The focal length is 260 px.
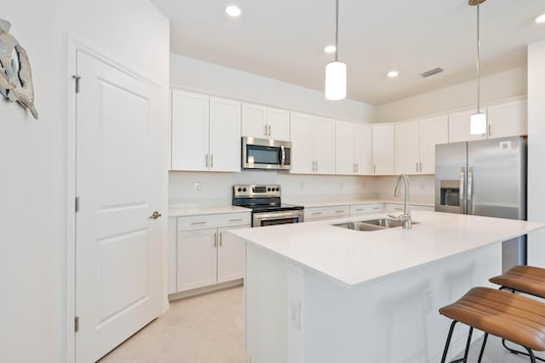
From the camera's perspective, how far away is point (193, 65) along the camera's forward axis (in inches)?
135

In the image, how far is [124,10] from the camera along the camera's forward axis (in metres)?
2.09

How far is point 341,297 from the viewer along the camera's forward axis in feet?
4.08

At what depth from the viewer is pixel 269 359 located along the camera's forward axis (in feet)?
4.78

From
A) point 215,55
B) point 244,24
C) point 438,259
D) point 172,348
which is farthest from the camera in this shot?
point 215,55

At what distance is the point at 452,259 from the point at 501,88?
3.15 m

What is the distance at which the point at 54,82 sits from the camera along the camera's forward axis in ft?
5.32

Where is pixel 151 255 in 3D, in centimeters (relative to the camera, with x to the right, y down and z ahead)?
(-102, 63, 232)

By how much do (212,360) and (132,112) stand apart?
1904 mm

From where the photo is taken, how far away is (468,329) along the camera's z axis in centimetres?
192

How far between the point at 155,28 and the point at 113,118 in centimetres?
101

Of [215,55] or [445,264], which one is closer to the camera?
[445,264]

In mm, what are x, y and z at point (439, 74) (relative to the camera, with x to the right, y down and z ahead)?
(2396, -1521, 3631)

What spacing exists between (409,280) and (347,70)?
305cm

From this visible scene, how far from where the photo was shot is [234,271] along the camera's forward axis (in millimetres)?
3070

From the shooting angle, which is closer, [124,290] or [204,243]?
[124,290]

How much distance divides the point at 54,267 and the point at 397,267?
184 centimetres

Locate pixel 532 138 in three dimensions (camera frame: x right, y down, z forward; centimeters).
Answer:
(285, -47, 271)

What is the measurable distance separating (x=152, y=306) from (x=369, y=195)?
4139mm

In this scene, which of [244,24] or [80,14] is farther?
[244,24]

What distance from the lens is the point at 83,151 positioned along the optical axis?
1.77 metres

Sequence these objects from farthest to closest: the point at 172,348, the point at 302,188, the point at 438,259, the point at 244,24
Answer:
the point at 302,188 > the point at 244,24 > the point at 172,348 > the point at 438,259

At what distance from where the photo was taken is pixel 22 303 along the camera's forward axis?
123 centimetres
